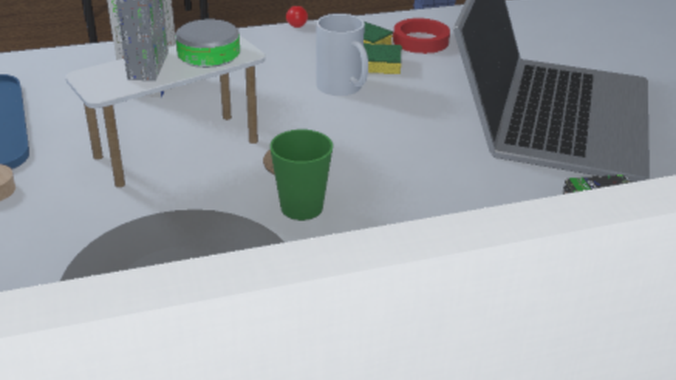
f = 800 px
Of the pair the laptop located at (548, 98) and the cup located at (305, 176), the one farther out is the laptop.
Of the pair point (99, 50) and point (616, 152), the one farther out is point (99, 50).
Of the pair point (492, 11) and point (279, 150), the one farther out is point (492, 11).
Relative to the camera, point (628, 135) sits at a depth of 4 ft.
